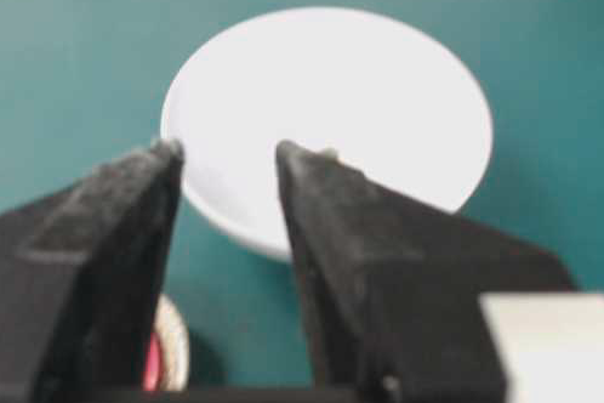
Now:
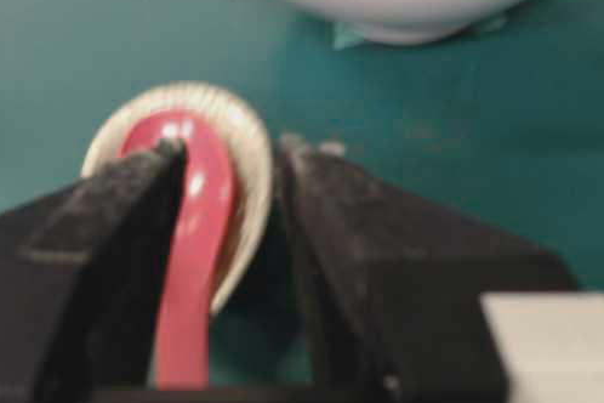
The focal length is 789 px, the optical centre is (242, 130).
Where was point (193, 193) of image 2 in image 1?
hidden
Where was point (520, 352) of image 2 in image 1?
on the gripper
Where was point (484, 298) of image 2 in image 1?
on the gripper
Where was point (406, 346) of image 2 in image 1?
on the gripper
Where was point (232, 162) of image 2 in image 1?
[158, 352]
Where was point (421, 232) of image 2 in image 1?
on the gripper
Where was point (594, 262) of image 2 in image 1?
out of view
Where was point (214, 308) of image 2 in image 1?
out of view
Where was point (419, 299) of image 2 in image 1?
on the gripper
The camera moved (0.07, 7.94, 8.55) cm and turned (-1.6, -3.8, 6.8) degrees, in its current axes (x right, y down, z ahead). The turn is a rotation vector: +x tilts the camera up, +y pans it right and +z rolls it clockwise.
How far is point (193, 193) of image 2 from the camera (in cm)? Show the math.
Match in image 1: hidden, so can't triangulate
Estimated depth ≈ 25.0 cm
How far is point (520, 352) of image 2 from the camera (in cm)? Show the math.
Match in image 1: it moves with the camera, so can't triangulate
Estimated depth ≈ 7.4 cm
